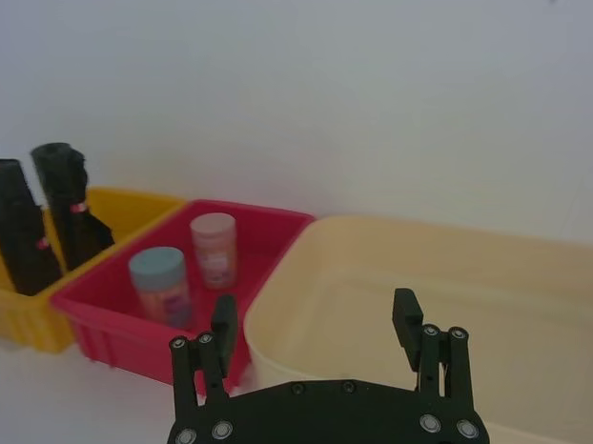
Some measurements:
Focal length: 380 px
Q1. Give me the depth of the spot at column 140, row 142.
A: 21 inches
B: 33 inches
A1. A

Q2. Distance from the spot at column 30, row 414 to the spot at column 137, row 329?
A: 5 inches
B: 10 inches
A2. A

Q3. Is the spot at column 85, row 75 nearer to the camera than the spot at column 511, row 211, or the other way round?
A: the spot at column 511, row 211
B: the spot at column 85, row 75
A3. A

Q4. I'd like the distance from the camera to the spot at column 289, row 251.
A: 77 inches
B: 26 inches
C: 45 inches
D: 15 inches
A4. D

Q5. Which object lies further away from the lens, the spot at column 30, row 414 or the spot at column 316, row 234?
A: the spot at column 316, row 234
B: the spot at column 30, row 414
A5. A

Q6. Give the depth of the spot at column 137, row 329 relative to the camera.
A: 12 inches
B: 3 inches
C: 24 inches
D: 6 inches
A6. A

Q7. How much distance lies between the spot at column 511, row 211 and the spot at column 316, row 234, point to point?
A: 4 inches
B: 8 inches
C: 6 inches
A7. B

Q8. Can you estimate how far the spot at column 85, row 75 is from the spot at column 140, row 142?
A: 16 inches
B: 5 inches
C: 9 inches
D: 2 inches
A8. B

